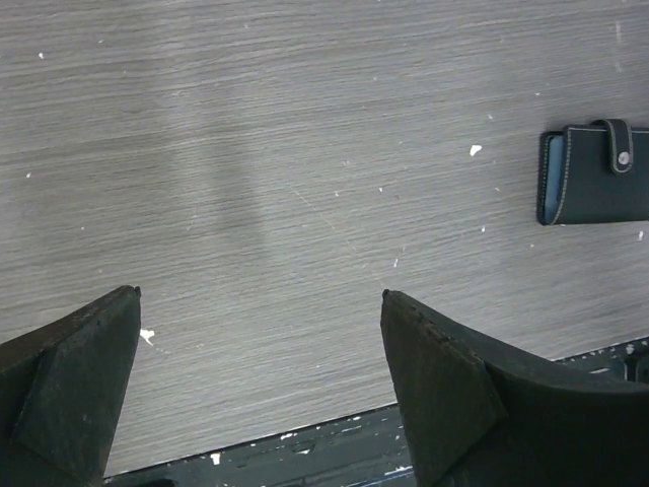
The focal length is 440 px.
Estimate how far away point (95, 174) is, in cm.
28.1
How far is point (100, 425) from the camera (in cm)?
11.4
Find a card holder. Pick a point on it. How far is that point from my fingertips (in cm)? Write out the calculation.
Where the fingertips would meet: pixel (259, 299), depth ≈ 14.9 cm
Card holder: pixel (605, 159), depth ≈ 33.8 cm
Ahead = object depth − fingertip depth = 33.8 − 14.9 = 18.9 cm
Right of the fingertips ≈ 26.7 cm
Down from the fingertips ≈ -8.6 cm
Total distance = √(ahead² + right² + down²) = √(18.9² + 26.7² + (-8.6)²) = 33.8 cm
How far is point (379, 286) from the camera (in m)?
0.33
